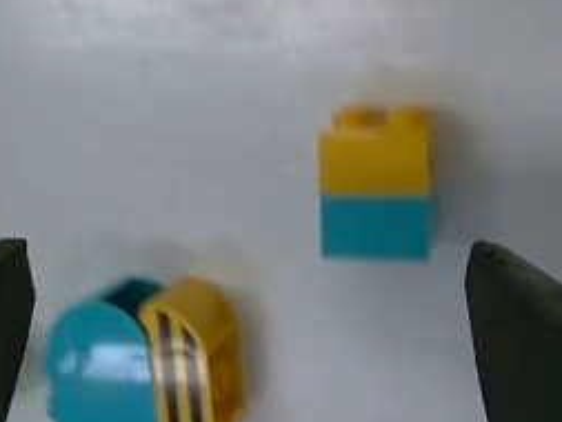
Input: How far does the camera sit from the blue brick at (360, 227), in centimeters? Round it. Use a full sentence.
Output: Seen from the camera, the blue brick at (360, 227) lies at a depth of 26 cm.
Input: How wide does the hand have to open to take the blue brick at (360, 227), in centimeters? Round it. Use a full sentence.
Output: Measured across, the blue brick at (360, 227) comes to 2 cm.
